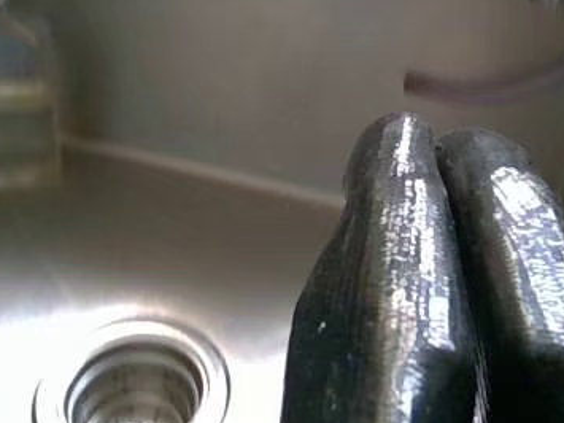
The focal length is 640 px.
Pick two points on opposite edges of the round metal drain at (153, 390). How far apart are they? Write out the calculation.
Actual size: about 11.2 cm
Opposite edges: (33, 421), (226, 373)
Size in the image = sqrt((226 - 33)^2 + (421 - 373)^2) = 199 px
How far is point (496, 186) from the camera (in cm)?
7.2
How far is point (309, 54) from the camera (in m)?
0.492
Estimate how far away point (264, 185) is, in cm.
56.2
